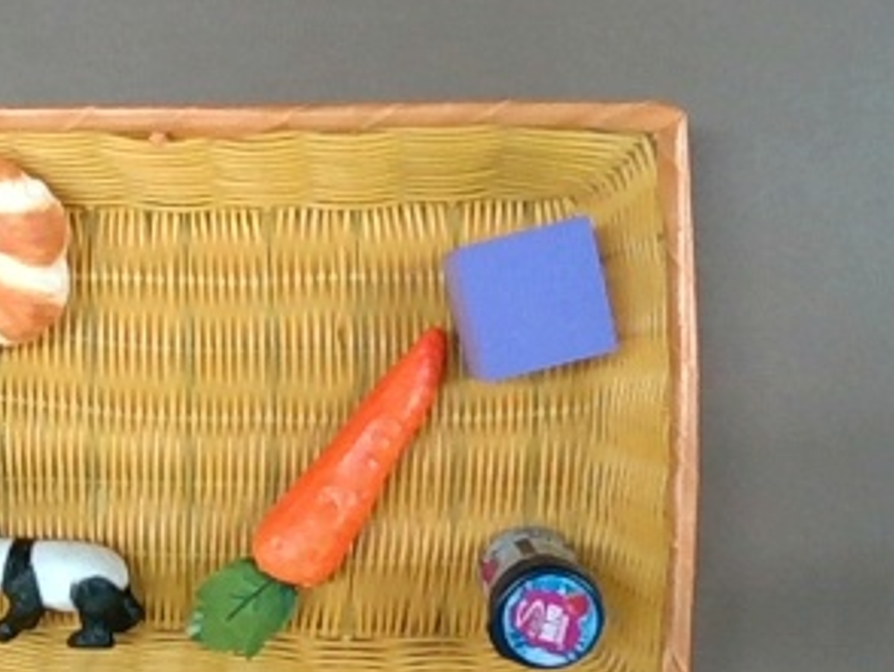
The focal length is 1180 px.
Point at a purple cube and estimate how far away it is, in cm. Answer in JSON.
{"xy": [530, 296], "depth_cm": 51.3}
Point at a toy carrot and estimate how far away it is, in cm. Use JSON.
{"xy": [308, 530], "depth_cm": 55.9}
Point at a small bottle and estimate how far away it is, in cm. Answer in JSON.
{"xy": [545, 606], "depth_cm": 50.7}
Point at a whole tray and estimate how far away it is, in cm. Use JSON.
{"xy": [259, 247], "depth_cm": 58.4}
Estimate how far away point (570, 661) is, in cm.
50.9
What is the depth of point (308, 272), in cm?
58.3
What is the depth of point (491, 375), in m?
0.519
